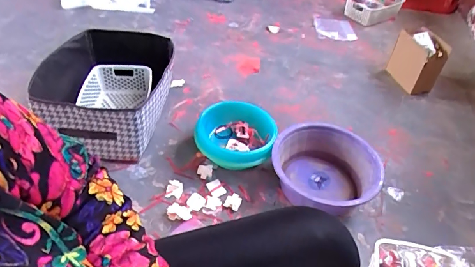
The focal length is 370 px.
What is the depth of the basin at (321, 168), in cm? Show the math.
Endpoints: (273, 168), (384, 168)
Real size ≈ 30.0 cm
Size in the image = 384 - 273 = 111 px
Depth = focal length × real size / size in the image = 370 × 30.0 / 111 = 100.0 cm
